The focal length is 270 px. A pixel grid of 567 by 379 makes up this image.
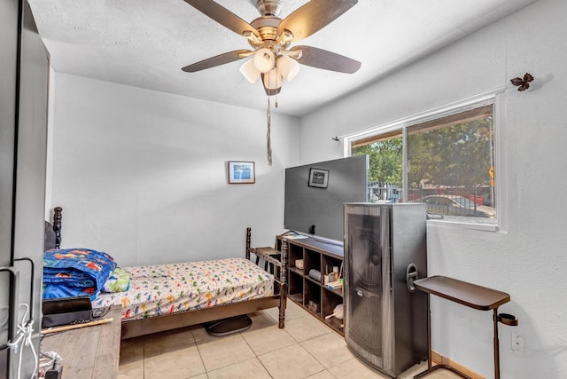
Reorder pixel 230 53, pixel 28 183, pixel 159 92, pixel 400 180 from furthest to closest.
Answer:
pixel 159 92
pixel 400 180
pixel 230 53
pixel 28 183

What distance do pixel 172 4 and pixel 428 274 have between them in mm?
2731

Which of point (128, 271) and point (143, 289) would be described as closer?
point (143, 289)

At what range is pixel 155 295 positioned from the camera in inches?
87.1

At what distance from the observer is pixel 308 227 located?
3.41m

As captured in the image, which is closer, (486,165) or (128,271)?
(486,165)

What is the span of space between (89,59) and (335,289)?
10.4 feet

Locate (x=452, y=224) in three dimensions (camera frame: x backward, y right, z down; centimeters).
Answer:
(-209, 131, 27)

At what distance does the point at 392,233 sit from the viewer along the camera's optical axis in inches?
77.7

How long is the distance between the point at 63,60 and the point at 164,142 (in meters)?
1.16

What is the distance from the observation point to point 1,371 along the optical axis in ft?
1.77

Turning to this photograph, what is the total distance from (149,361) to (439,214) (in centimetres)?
268

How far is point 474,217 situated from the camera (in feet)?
6.85

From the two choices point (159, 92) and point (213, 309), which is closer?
point (213, 309)

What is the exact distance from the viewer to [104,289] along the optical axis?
83.8 inches

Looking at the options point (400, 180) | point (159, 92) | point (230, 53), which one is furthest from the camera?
point (159, 92)

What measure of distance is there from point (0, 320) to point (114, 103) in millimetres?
3081

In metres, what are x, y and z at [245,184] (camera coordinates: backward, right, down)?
(-3.79, -0.53, -0.07)

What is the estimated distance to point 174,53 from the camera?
234 cm

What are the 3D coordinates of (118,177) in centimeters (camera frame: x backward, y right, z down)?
(-305, -187, -13)

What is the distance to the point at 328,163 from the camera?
3082 mm

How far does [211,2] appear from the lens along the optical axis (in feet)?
4.17

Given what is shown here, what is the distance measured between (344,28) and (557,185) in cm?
169
